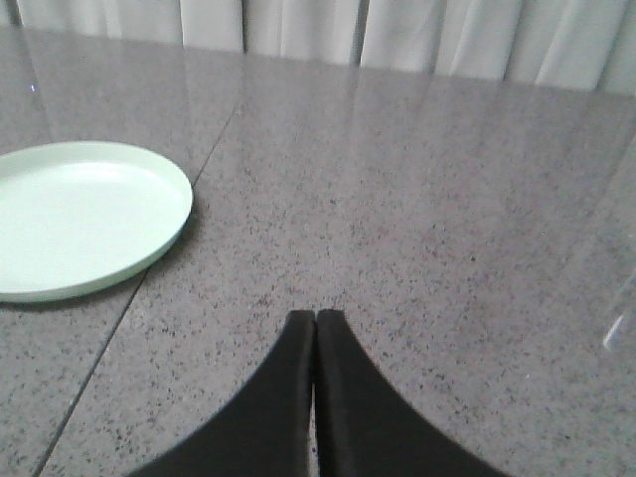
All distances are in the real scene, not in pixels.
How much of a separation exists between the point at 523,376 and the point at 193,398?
194mm

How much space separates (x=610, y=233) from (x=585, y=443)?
0.719 feet

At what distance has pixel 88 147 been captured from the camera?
435 millimetres

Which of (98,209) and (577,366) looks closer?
(577,366)

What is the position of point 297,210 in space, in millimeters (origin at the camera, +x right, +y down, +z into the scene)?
(-16, -10, 413)

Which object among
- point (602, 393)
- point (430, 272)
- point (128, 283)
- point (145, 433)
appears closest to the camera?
point (145, 433)

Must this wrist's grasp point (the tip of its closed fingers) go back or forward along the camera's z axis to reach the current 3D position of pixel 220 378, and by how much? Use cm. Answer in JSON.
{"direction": "forward", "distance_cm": 16.0}

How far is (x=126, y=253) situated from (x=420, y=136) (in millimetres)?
338

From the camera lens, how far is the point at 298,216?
407 millimetres

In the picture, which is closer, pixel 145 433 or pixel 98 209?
pixel 145 433

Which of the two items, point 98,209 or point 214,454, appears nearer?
point 214,454

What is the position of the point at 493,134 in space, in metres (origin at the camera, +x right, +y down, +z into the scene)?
(0.201, -0.100, 0.563)

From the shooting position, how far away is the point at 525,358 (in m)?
0.31

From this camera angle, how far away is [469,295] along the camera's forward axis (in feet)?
1.15

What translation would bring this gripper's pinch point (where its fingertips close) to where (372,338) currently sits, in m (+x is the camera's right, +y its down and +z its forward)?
(0.035, 0.043, 0.191)

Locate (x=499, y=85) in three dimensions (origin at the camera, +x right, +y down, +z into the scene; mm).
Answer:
(255, -192, 693)

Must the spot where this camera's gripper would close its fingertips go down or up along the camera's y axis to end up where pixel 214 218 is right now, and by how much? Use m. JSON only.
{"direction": "up", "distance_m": 0.034}

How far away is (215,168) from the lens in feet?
1.50

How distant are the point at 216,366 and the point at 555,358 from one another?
21.0 centimetres

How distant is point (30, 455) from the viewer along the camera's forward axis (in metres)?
0.24

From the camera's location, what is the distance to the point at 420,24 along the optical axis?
0.69 metres

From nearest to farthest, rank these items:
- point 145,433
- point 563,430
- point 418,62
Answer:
point 145,433 → point 563,430 → point 418,62

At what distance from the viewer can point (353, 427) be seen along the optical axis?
0.230 ft

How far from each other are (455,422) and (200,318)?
16.3cm

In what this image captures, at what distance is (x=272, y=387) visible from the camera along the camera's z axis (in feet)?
0.27

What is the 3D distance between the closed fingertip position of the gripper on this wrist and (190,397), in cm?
17.7

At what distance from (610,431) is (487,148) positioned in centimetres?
32.6
